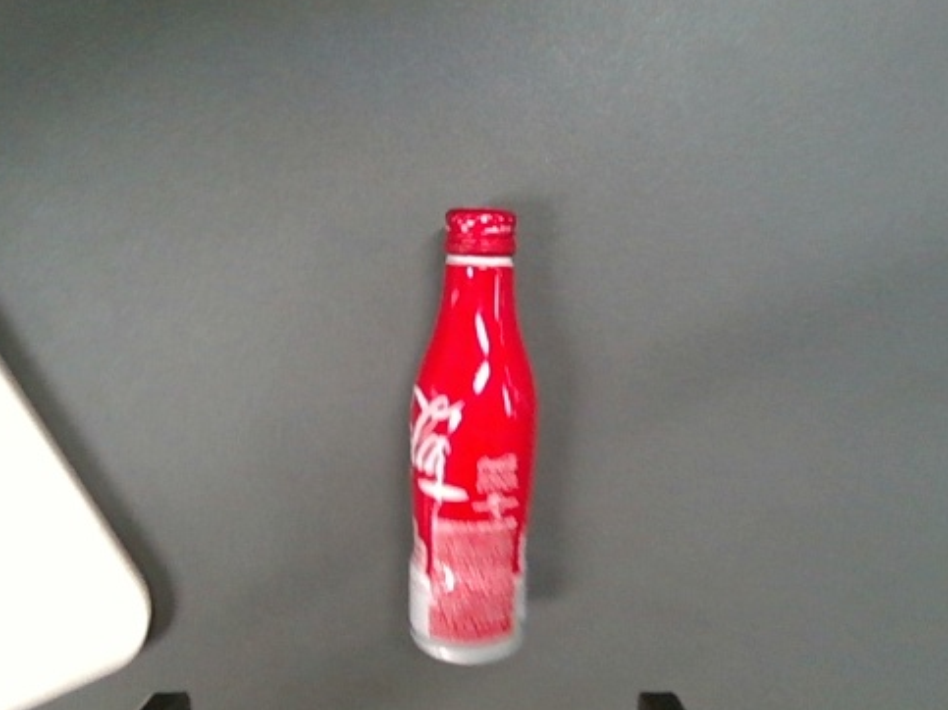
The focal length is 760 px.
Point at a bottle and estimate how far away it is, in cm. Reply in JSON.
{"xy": [474, 403], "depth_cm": 28.8}
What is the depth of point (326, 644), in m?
0.370
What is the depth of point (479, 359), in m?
0.287
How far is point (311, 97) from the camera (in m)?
0.303
